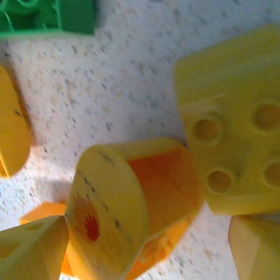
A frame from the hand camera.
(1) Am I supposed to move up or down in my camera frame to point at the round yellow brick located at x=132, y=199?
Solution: up
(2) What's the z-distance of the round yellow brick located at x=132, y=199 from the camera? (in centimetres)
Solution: 7
